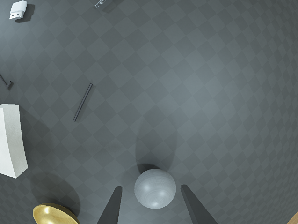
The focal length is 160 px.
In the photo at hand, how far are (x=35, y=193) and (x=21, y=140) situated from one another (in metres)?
0.108

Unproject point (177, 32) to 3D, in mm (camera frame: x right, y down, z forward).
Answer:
(39, -107, 194)

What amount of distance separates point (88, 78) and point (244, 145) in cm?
27.1

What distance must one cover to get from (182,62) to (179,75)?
0.019 metres

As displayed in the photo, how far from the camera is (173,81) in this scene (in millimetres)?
204

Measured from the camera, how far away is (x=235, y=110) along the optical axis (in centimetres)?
22.3

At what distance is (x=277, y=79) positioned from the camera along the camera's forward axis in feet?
0.739

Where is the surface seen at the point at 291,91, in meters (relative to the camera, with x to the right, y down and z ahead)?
(0.303, -0.042, 0.235)

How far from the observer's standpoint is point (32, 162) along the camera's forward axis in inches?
7.88

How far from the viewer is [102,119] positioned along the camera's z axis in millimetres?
202

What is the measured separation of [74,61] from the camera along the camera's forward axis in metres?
0.185

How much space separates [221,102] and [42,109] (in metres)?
0.264

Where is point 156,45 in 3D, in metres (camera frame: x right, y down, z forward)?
(0.010, -0.087, 0.194)

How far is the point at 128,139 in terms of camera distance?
21.1 centimetres

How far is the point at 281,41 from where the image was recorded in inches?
8.43

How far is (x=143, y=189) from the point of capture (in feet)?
0.578

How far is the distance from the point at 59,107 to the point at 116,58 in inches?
4.09

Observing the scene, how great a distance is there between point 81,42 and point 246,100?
26.3 cm
